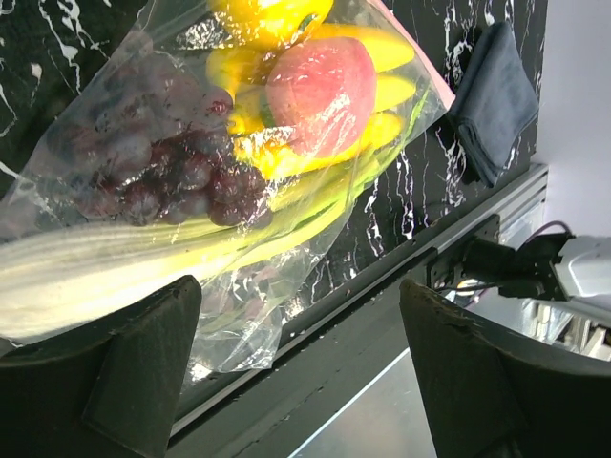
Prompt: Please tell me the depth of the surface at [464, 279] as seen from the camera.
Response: 56.7 centimetres

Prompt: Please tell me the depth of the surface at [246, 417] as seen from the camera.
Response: 36.7 centimetres

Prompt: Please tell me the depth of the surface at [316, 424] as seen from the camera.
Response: 43.9 centimetres

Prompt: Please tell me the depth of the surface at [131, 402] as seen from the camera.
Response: 8.8 centimetres

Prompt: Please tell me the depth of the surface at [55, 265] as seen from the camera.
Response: 20.0 centimetres

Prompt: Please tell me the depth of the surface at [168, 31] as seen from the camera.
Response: 19.0 centimetres

